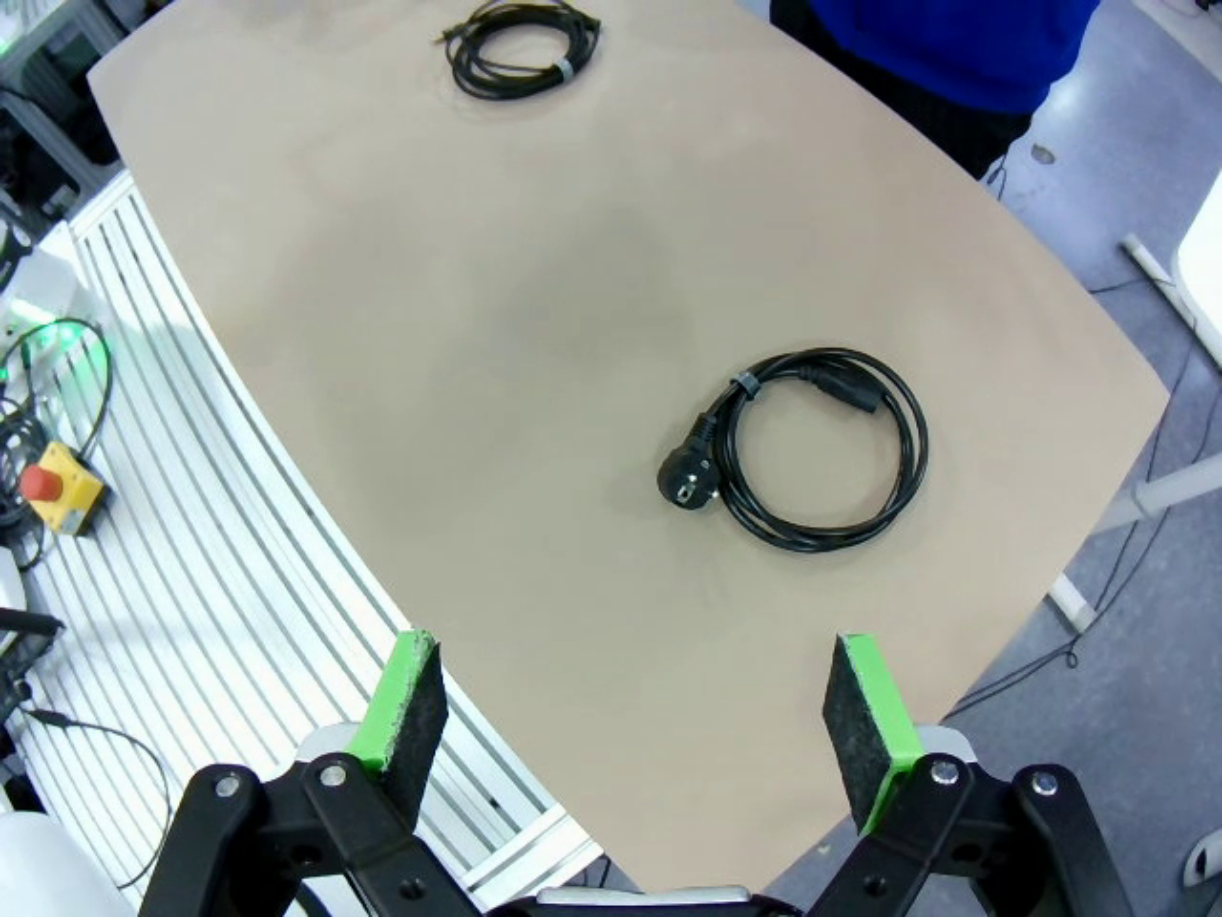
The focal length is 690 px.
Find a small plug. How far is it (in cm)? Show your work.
Pixel: (690, 476)
Endpoints: (663, 462), (715, 462)
Size in pixels = 715 - 663 = 52 px
True size ≈ 3.3 cm
Depth = focal length × true size / size in pixels = 690 × 3.3 / 52 = 43.8 cm
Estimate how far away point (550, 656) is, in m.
0.44
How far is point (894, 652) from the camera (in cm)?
43.6
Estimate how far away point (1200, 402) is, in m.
1.39
